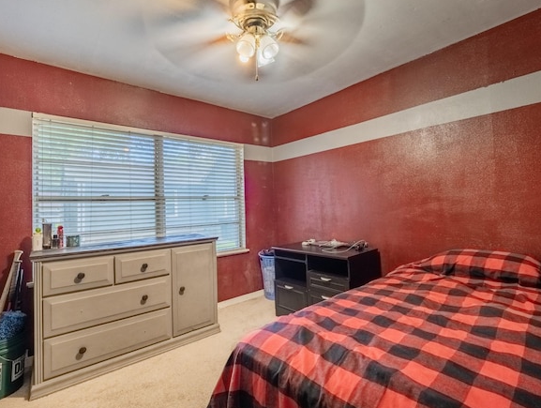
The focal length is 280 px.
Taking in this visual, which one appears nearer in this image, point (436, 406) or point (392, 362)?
point (436, 406)

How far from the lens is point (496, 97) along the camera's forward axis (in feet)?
7.11

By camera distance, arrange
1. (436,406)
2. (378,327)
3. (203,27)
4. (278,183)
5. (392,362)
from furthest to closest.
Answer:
(278,183)
(203,27)
(378,327)
(392,362)
(436,406)

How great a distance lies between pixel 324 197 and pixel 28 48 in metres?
3.08

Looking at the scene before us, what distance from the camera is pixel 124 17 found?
6.06 feet

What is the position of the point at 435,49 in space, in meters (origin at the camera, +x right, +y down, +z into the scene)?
(1.44, -1.35, 2.44)

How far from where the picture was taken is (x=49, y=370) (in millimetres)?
1856

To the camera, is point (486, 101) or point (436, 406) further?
point (486, 101)

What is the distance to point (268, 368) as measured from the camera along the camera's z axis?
108cm

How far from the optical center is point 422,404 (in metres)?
0.80

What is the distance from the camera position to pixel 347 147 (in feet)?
10.3

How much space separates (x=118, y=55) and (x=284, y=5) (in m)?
1.47

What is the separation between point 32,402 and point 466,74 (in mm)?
3984

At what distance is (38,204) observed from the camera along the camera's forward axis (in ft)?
7.57

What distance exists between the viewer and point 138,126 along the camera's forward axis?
2859mm

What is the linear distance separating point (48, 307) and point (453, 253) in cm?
297

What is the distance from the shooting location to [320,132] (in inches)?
136

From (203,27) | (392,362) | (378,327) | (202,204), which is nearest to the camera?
(392,362)

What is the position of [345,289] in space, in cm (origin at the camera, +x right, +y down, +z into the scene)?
(68, 77, 251)

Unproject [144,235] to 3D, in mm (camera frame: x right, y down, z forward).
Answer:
(-1330, 337, 2884)

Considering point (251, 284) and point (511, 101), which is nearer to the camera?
point (511, 101)

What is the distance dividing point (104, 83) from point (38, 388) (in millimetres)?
2549

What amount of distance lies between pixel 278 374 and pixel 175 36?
2.29m
